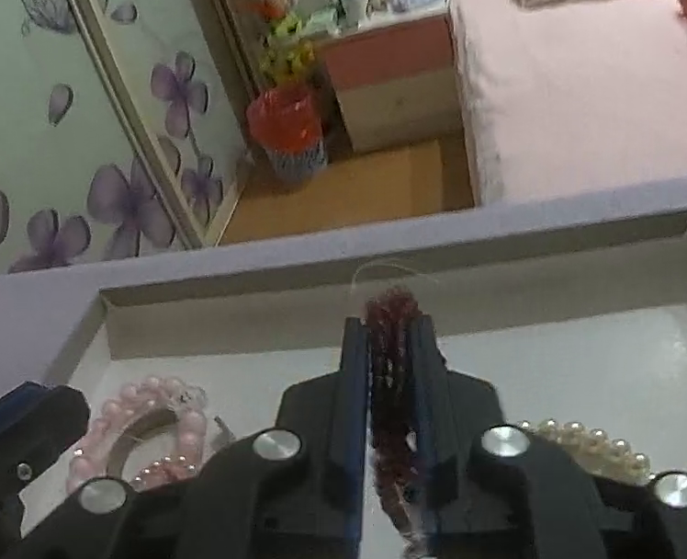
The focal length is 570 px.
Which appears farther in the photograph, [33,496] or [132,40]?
[132,40]

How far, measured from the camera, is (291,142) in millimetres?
1888

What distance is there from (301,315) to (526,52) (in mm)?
1163

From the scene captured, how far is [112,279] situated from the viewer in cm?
38.6

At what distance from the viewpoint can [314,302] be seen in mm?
277

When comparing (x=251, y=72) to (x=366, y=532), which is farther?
(x=251, y=72)

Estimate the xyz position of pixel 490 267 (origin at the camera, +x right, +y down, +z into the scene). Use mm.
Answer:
(66, -5, 250)

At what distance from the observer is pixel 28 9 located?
1070 millimetres

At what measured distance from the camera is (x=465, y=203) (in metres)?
1.58

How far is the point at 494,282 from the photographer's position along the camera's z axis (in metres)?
0.25

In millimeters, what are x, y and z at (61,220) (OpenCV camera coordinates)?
(-657, -117, 1190)

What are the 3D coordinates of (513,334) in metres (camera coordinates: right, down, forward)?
(0.074, 0.025, 0.241)

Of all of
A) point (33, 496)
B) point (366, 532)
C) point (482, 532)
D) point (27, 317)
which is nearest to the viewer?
point (482, 532)

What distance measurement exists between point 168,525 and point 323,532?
21 millimetres

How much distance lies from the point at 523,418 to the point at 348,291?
104 mm

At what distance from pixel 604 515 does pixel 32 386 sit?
0.17 m

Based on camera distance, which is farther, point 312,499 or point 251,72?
point 251,72

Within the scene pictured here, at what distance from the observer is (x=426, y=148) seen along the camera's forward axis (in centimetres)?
189.0

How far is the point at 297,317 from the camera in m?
0.28

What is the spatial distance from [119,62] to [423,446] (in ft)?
5.09

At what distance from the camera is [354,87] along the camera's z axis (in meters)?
1.84

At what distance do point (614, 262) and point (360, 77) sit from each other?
1.72 meters

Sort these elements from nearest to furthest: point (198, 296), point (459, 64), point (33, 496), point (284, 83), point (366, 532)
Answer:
point (366, 532), point (33, 496), point (198, 296), point (459, 64), point (284, 83)
